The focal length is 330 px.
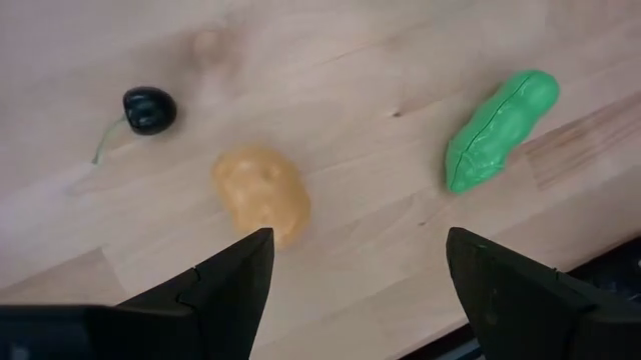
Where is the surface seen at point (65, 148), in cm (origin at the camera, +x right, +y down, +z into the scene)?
(-13.0, -1.8, 16.2)

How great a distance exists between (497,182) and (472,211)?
2.5 cm

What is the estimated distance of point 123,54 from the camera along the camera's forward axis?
0.165m

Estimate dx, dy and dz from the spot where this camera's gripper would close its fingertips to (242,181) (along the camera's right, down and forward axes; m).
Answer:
(-0.046, -0.020, 0.036)

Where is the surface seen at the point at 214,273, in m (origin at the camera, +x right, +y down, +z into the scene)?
(-0.023, 0.019, 0.070)

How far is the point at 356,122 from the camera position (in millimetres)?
187

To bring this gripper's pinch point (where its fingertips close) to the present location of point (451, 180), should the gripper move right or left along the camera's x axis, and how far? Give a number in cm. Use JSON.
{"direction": "right", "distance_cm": 6.4}

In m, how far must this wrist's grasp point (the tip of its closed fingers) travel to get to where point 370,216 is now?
0.084

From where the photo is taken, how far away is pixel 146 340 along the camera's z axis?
0.043m

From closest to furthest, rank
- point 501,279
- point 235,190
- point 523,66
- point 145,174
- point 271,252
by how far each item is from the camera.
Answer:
point 501,279 < point 271,252 < point 235,190 < point 145,174 < point 523,66

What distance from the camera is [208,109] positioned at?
6.82 inches

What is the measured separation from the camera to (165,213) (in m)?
0.172

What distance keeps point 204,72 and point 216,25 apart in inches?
1.03

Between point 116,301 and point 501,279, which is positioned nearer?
point 501,279

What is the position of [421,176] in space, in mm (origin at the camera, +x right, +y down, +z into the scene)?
(59, -4, 196)

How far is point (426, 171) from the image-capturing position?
0.196m

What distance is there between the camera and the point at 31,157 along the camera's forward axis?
0.524 ft

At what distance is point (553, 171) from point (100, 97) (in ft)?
0.890

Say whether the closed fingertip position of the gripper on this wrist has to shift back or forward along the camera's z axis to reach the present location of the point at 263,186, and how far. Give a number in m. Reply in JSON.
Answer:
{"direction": "forward", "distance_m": 0.037}

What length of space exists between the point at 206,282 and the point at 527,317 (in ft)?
0.208

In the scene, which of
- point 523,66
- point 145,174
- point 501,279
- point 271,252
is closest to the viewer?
point 501,279

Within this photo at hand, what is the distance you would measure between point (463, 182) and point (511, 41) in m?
0.098

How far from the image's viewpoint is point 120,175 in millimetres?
167

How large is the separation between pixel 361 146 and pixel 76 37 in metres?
0.157

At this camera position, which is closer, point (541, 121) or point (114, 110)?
point (114, 110)

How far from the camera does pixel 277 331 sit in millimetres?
186
